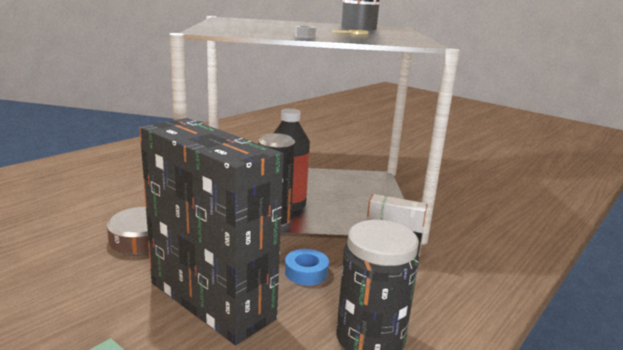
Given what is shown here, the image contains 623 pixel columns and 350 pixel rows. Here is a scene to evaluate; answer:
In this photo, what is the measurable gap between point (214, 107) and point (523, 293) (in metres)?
0.604

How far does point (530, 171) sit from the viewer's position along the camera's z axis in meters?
1.052

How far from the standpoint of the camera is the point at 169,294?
1.916ft

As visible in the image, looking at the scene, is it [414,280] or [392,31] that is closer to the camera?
[414,280]

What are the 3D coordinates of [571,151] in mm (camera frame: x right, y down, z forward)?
(628, -56, 1199)

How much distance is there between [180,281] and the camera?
558 mm

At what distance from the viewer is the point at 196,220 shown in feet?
1.654

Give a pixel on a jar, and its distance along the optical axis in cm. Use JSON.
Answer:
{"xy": [377, 286], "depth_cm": 46.7}

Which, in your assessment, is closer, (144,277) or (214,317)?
(214,317)

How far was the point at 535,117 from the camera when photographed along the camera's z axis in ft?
4.915

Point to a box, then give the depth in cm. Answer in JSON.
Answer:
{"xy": [213, 223], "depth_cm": 48.5}

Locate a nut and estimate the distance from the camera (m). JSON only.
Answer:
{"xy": [305, 32], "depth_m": 0.656}

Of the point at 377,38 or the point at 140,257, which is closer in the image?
the point at 140,257

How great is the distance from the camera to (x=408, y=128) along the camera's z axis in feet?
4.289

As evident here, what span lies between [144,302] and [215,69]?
18.51 inches

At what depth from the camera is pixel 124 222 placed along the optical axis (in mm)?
675

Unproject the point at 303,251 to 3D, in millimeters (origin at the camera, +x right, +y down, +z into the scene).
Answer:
(-11, 102, 663)

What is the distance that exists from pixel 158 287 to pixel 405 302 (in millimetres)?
299

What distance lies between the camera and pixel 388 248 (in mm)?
465

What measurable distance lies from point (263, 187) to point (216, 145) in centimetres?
6.5
